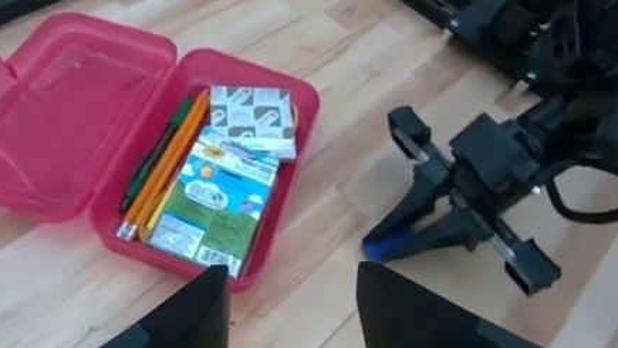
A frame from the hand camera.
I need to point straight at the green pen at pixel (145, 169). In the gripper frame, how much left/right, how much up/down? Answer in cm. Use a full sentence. In the gripper's own frame, pointing the fingers straight at the green pen at pixel (145, 169) calls for a shift of 9.9 centimetres left and 5.1 centimetres down.
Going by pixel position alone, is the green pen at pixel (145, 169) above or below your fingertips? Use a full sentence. In the frame, the green pen at pixel (145, 169) is above the fingertips.
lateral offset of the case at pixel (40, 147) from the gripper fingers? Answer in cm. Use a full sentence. The side-to-side move that centers the gripper on the case at pixel (40, 147) is 19.1 centimetres left.
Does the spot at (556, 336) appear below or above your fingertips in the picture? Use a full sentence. The spot at (556, 336) appears below the fingertips in the picture.
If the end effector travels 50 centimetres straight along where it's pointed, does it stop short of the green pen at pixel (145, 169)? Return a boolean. false
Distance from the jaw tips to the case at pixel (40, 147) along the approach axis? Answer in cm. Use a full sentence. Looking down the gripper's axis, the fingertips are behind the case at pixel (40, 147) by 29.2 centimetres.
